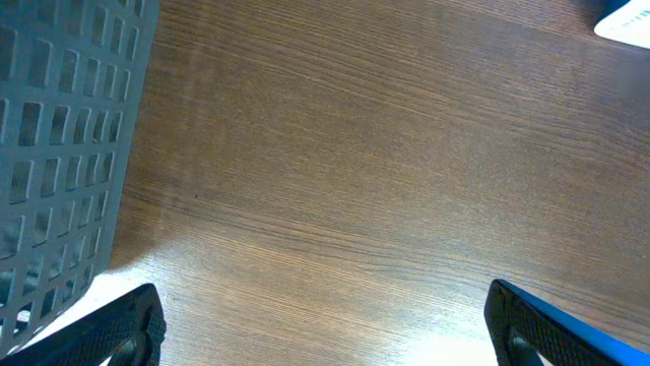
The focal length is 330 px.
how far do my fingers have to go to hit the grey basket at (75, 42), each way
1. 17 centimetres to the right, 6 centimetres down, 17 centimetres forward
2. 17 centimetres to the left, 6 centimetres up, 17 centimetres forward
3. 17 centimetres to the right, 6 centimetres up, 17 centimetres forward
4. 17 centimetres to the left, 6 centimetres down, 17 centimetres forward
2
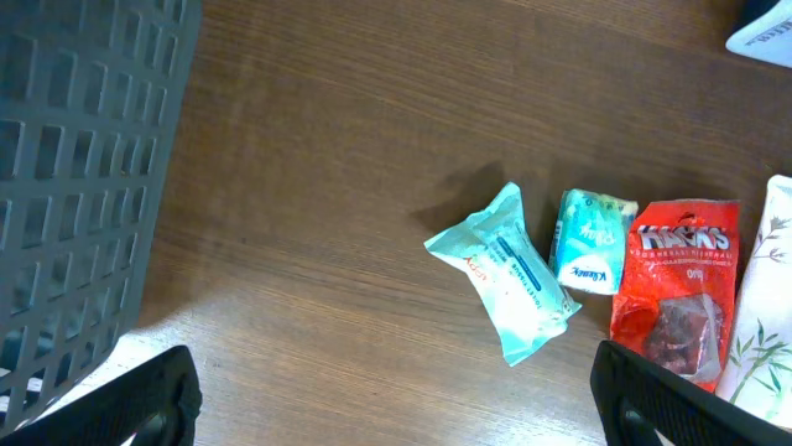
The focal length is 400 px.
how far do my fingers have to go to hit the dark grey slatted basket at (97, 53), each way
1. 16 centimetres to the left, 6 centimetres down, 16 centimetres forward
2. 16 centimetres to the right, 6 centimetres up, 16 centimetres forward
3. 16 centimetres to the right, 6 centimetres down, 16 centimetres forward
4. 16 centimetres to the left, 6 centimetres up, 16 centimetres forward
4
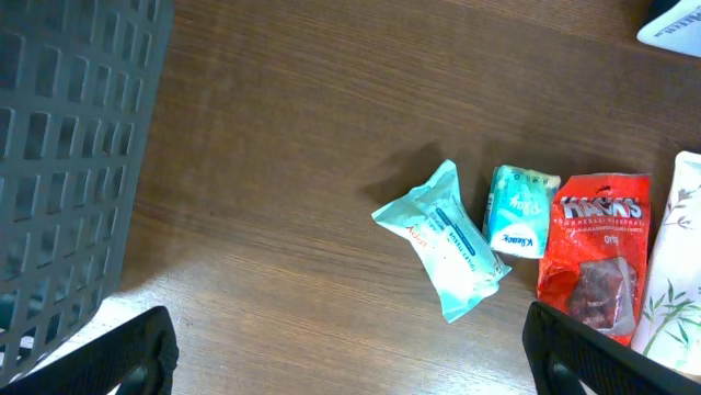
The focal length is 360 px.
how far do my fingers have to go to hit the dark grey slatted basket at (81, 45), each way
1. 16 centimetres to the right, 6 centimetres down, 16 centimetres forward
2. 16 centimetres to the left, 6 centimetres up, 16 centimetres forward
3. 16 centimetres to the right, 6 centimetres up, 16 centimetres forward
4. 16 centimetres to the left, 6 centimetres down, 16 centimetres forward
2
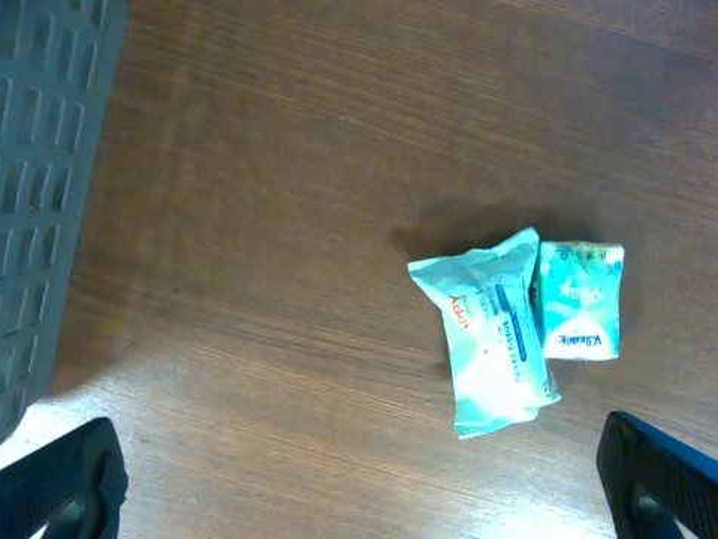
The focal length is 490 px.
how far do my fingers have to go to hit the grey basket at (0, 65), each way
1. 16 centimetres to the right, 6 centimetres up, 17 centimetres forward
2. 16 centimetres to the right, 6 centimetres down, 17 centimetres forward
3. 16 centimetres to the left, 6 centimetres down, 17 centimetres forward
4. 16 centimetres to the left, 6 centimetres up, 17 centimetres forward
4
